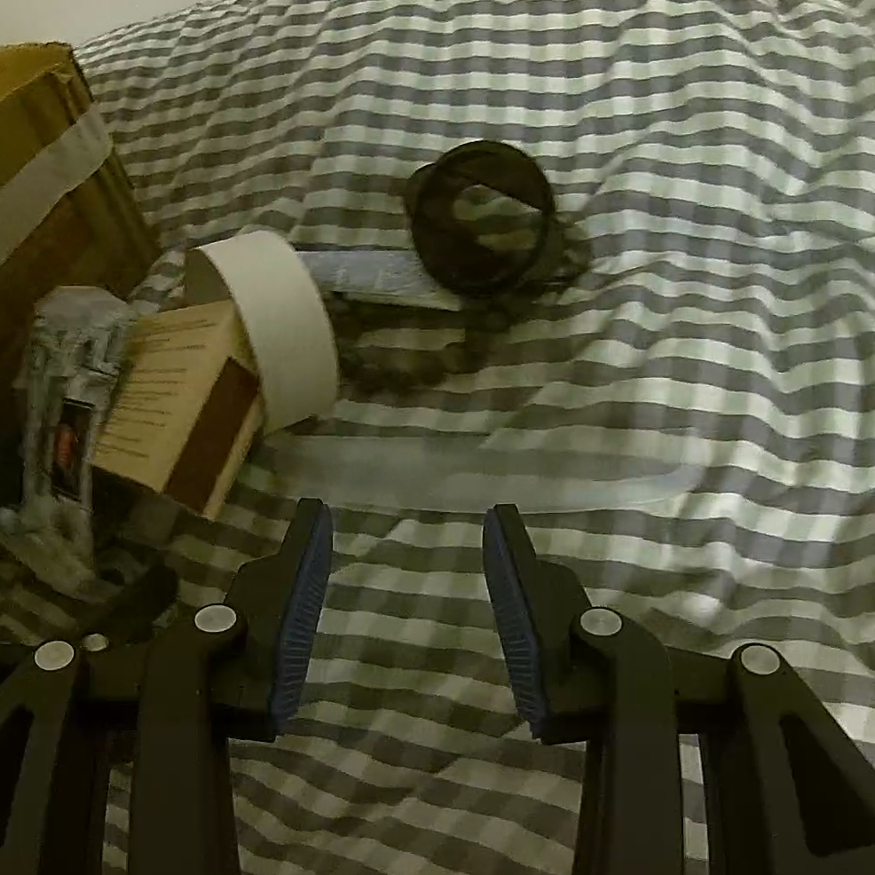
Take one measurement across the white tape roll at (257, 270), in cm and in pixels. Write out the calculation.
Real size ≈ 7.3 cm
Edges: (221, 241), (324, 411)
Size in the image = √((324 - 221)² + (411 - 241)²) = 199 px
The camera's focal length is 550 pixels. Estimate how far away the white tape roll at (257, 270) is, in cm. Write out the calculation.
Distance = focal length × real size / size in the image = 550 × 7.3 / 199 = 20.2 cm
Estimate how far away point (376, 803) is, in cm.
13.0
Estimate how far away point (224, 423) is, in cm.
17.4
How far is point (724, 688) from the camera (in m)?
0.062
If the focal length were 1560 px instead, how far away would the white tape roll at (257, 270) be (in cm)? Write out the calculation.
Distance = focal length × real size / size in the image = 1560 × 7.3 / 199 = 57.2 cm
